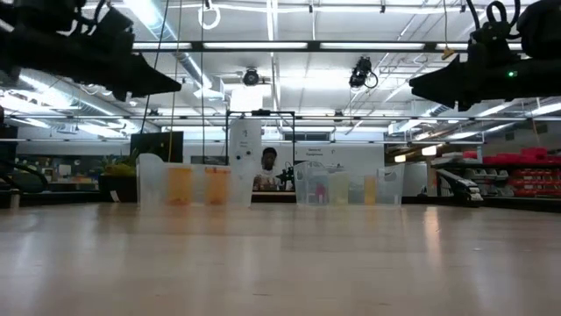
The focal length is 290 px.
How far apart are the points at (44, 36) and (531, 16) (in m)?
0.68
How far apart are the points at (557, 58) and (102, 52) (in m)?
0.63
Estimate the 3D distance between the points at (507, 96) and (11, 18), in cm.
70.4
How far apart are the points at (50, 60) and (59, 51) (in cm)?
1.6
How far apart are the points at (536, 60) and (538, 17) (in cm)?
6.4
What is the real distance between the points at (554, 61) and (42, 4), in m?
0.69
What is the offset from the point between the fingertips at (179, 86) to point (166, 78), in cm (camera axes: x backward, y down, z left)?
2.0, -0.8, 1.3
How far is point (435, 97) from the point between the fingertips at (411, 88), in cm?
4.8
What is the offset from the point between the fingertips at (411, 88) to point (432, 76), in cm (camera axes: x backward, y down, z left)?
4.8, -0.6, -1.1
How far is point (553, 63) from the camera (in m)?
0.39
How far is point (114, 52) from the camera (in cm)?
35.0
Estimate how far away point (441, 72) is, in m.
0.44
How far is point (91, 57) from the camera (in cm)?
39.3
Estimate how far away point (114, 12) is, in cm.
41.1
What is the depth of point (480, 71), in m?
0.38
